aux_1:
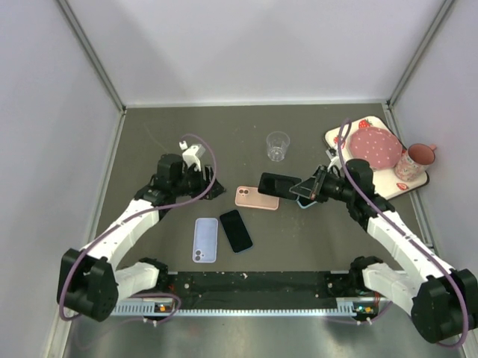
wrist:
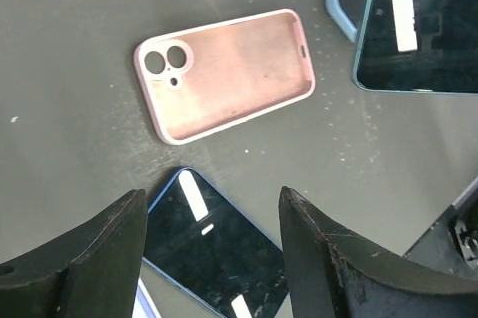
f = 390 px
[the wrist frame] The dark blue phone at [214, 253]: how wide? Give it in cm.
7.1 centimetres
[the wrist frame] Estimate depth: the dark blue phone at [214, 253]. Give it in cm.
28.7 centimetres
